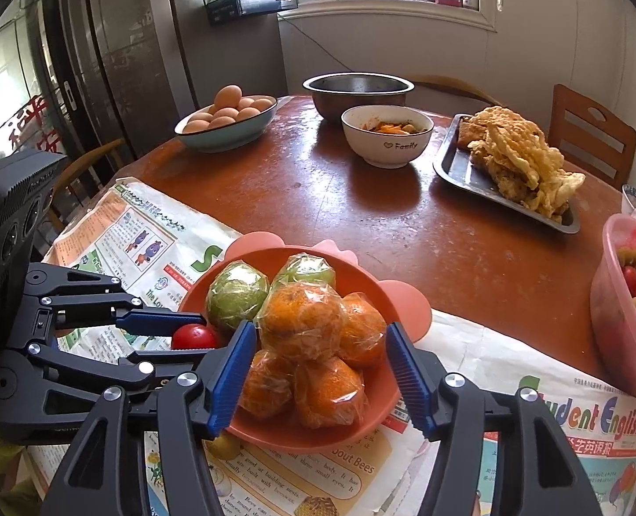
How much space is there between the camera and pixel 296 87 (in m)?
1.06

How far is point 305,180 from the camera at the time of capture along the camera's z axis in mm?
305

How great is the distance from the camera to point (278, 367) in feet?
0.44

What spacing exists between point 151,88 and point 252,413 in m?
0.94

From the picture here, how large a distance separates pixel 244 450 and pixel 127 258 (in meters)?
0.23

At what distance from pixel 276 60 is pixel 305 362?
47.84 inches

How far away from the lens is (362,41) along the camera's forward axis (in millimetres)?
815

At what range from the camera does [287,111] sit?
19.17 inches

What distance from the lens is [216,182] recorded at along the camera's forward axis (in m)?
0.33

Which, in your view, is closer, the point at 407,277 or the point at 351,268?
the point at 351,268

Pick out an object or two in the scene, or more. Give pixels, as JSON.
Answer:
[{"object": "steel basin", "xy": [359, 91]}, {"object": "bowl", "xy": [367, 287]}]

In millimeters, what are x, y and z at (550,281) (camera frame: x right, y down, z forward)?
(218, 22, 182)

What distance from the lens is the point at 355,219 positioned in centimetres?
25.5

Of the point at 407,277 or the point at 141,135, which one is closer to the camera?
the point at 407,277

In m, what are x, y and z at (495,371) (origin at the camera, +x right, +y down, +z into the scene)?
(0.119, 0.076, 0.141)

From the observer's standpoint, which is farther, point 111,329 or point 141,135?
point 141,135

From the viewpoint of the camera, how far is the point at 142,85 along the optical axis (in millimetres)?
618

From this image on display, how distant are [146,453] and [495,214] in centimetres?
38.3
